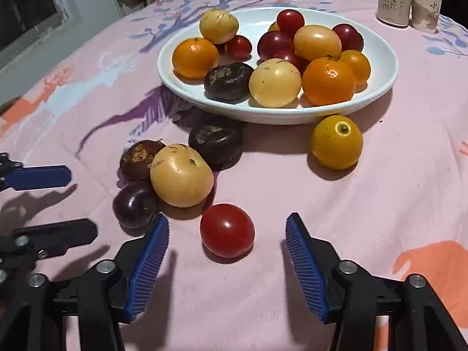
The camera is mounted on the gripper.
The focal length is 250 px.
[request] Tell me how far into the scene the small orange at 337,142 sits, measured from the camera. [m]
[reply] That's 0.146 m.
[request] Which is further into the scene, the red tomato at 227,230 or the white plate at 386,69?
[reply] The white plate, by depth.
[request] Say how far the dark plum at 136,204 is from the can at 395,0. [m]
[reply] About 0.485 m apart.
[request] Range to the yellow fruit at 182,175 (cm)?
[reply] Estimated at 14.4 cm.
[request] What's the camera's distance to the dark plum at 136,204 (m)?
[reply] 0.147 m or so.
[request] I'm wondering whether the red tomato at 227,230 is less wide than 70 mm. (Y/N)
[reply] Y
